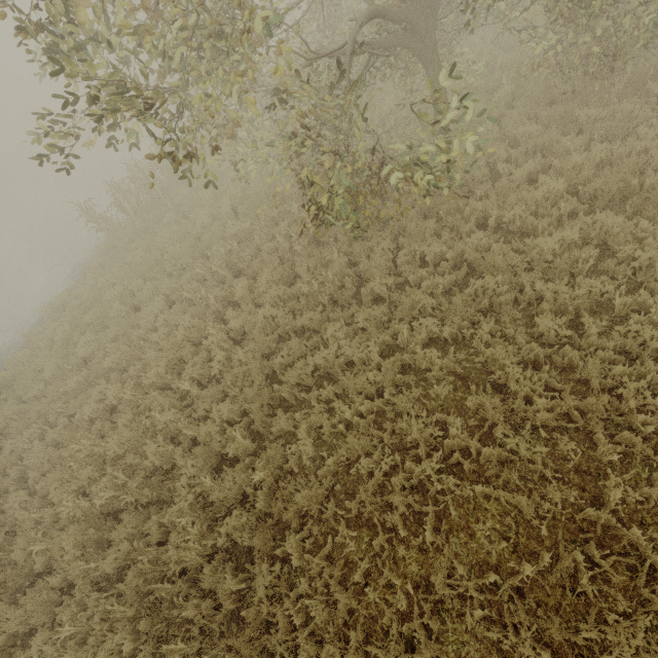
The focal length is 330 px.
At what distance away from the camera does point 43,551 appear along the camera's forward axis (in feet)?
20.5

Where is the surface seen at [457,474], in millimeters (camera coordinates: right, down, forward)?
(1812, 2059, 4656)

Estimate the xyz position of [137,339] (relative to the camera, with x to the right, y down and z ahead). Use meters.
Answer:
(-5.35, 0.30, 9.19)

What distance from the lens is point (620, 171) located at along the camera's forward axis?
599 cm

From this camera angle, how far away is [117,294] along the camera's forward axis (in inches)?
421

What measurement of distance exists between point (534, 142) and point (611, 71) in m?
2.78

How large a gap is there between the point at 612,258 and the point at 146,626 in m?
9.27

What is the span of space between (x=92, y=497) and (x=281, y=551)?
435 centimetres

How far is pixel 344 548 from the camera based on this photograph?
15.4ft

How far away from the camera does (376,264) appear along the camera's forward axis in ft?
23.1

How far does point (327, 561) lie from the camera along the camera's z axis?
4.68 m

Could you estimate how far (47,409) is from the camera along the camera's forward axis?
878 cm

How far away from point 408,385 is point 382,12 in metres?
6.75

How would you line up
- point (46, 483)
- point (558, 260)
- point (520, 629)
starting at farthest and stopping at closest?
point (46, 483) → point (558, 260) → point (520, 629)

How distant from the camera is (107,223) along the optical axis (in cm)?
1362

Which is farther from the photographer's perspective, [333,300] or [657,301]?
[333,300]

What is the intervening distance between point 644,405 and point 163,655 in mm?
7552

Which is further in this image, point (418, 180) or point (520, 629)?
point (418, 180)

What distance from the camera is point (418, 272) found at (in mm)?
6805

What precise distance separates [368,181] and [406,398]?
3606 mm

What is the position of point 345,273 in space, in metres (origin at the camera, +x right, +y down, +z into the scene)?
(0.39, -1.27, 7.57)

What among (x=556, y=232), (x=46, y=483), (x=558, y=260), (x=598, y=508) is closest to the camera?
(x=598, y=508)
